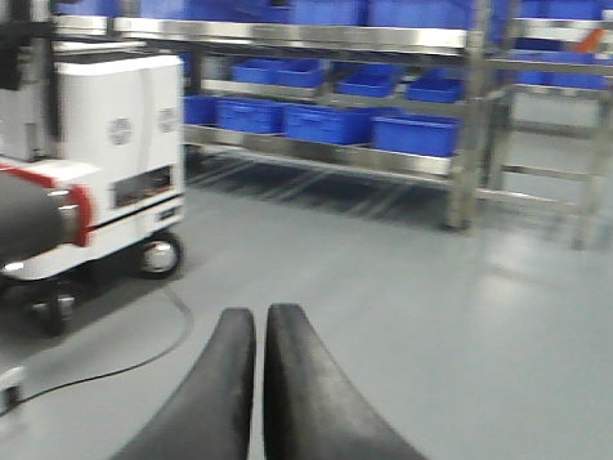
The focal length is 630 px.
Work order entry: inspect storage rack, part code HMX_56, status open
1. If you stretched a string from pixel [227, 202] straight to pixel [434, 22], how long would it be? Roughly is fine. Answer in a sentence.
That's roughly 1.4 metres.
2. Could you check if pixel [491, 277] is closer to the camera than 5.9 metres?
Yes.
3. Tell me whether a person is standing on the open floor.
No, nobody is standing on the floor.
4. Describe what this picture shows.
A gripper's dark fingers point out over a smooth grey floor, with a white wheeled machine on the left and metal shelves of blue bins in the background.
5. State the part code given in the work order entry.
The part code in the work order is HMX_56.
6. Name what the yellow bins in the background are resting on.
The bins are blue; they rest on metal shelves.
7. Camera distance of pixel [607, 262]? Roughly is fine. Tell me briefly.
Somewhere near 2.7 metres.
